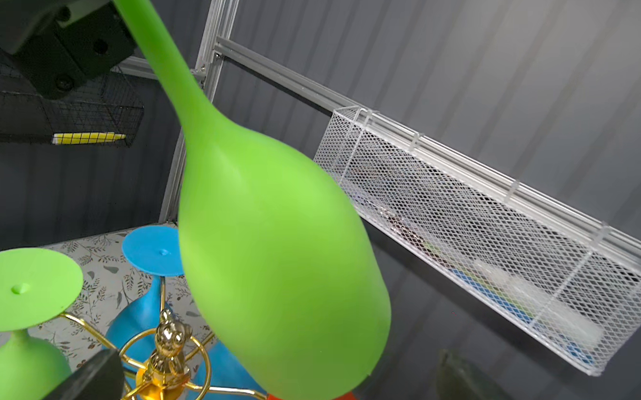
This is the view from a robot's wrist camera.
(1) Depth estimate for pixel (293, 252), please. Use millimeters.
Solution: 106 mm.
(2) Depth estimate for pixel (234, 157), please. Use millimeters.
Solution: 98 mm.
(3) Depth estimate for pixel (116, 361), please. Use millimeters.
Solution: 88 mm.
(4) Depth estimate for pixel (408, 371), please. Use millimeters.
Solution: 601 mm.
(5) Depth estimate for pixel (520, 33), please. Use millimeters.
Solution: 459 mm.
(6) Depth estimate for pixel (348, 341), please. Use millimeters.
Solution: 127 mm.
